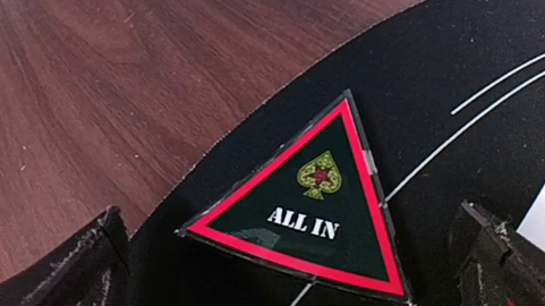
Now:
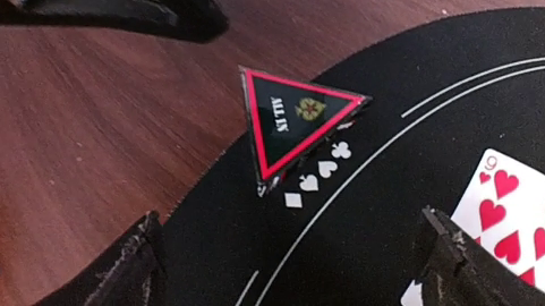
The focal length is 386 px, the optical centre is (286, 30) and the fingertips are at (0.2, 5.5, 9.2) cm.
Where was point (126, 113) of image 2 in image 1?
[78, 108]
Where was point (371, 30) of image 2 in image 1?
out of view
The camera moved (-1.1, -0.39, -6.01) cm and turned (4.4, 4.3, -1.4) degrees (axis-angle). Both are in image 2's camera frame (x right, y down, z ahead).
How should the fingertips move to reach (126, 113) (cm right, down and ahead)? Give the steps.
Same point in image 1: (78, 108)
Lens distortion: too large to triangulate
Depth by eye ≈ 19.1 cm
Right of the camera ≈ -8.6 cm
Down from the camera ≈ 4.5 cm
From the fingertips = (right, down, depth) - fingertips = (-8.6, 4.5, 19.1) - (0.2, 5.5, 9.2) = (-8.8, -1.0, 9.9) cm
Is that point where the fingertips would close? no
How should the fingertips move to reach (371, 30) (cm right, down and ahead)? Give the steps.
Same point in image 1: out of view, so can't triangulate
Depth by eye ≈ 22.5 cm
Right of the camera = (x - centre x) * depth / focal length = (371 - 286) * 22.5 / 386 = 5.0 cm
Down from the camera = (y - centre y) * depth / focal length = (30 - 30) * 22.5 / 386 = 0.0 cm
From the fingertips = (right, down, depth) - fingertips = (5.0, 0.0, 22.5) - (0.2, 5.5, 9.2) = (4.8, -5.5, 13.3) cm
Is that point where the fingertips would close? no
